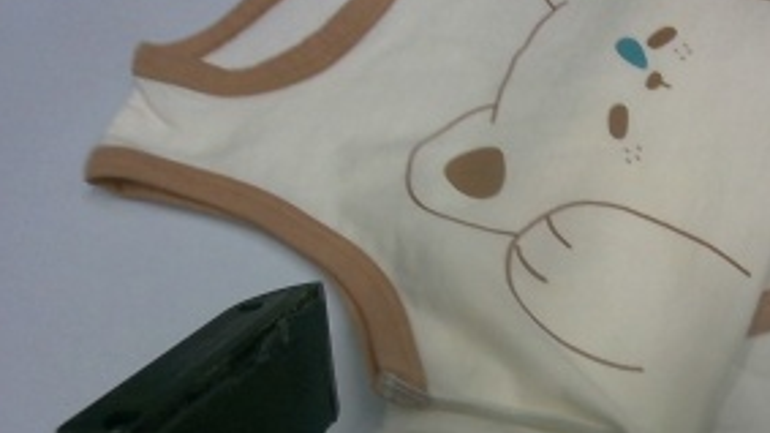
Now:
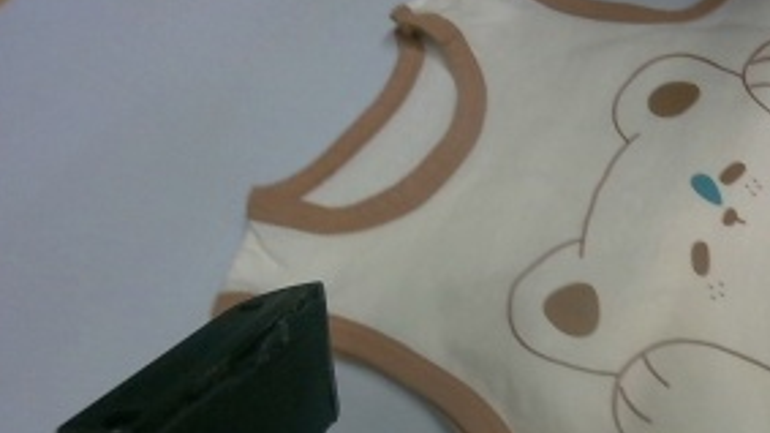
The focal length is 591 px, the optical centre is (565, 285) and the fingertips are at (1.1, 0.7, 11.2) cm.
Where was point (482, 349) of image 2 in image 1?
[376, 210]
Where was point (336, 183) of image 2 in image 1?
[236, 45]
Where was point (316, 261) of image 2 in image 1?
[208, 121]
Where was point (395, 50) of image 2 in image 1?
out of view
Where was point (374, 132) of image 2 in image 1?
out of view
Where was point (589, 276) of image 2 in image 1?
[498, 140]
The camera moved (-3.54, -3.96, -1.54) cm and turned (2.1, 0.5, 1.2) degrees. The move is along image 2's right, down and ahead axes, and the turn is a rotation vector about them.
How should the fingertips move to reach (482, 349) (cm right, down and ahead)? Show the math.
Same point in image 1: (376, 210)
Lens distortion: small
Without the rotation = (376, 210) rotated by (-2.1, -0.5, -1.2) degrees = (370, 236)
Parallax in y = 236 - 349 = -113 px
Pixels from centre = 236 - 285 = -49 px
Depth = (focal length * move down - pixels from centre * move ahead) / parallax = (591 * (-3.96) - (-49) * (-1.54)) / (-113) = (-2340.36 - 75.46) / (-113) = -2415.82 / (-113) = 21.4 cm
Right of the camera = (x - centre x) * depth / focal length = (482 - 565) * 21.4 / 591 = -3.0 cm
Down from the camera = (y - centre y) * depth / focal length = (349 - 285) * 21.4 / 591 = 2.3 cm
From the fingertips = (right, down, depth) - fingertips = (-3.0, 2.3, 21.4) - (1.1, 0.7, 11.2) = (-4.1, 1.6, 10.2) cm
Is that point where the fingertips would close? no
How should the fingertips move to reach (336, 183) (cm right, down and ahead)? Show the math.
Same point in image 1: (236, 45)
Lens distortion: small
Without the rotation = (236, 45) rotated by (-2.1, -0.5, -1.2) degrees = (229, 76)
Parallax in x = 229 - 336 = -107 px
Pixels from centre = 229 - 565 = -336 px
Depth = (focal length * move right - pixels from centre * move ahead) / parallax = (591 * (-3.54) - (-336) * (-1.54)) / (-107) = (-2092.14 - 517.44) / (-107) = -2609.58 / (-107) = 24.4 cm
Right of the camera = (x - centre x) * depth / focal length = (336 - 565) * 24.4 / 591 = -9.5 cm
Down from the camera = (y - centre y) * depth / focal length = (183 - 285) * 24.4 / 591 = -4.2 cm
From the fingertips = (right, down, depth) - fingertips = (-9.5, -4.2, 24.4) - (1.1, 0.7, 11.2) = (-10.6, -4.9, 13.2) cm
Is that point where the fingertips would close? no
